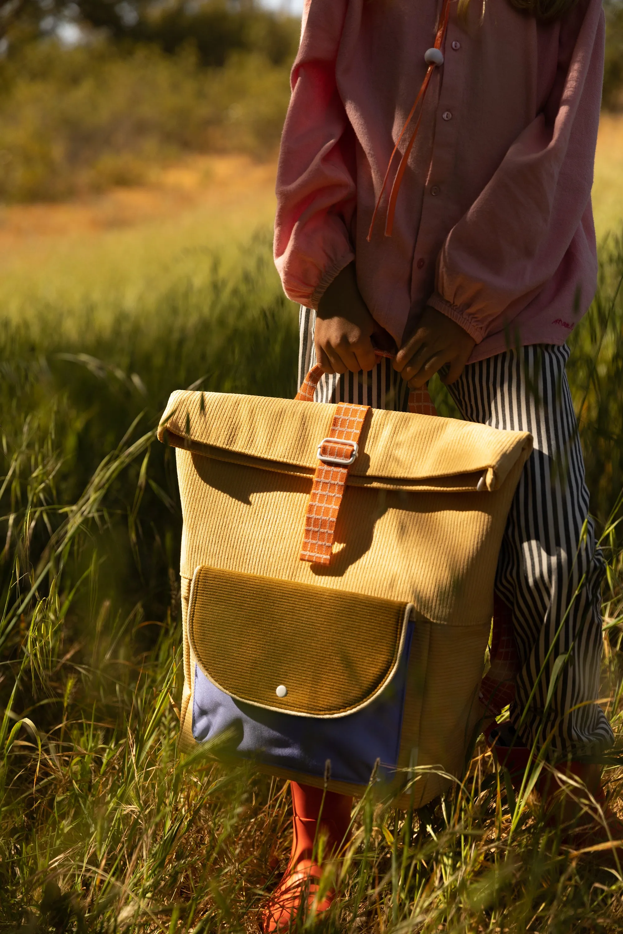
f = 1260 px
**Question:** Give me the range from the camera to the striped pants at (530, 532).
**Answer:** Roughly 122.9 cm.

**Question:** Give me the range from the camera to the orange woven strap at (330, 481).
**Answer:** Roughly 121.7 cm.

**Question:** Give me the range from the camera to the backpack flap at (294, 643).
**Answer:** Roughly 119.5 cm.

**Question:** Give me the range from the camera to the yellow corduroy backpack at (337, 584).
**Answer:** Roughly 120.2 cm.

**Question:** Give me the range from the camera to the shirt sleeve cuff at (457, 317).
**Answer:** Roughly 125.2 cm.

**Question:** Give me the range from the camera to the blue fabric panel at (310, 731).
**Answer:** Roughly 119.1 cm.

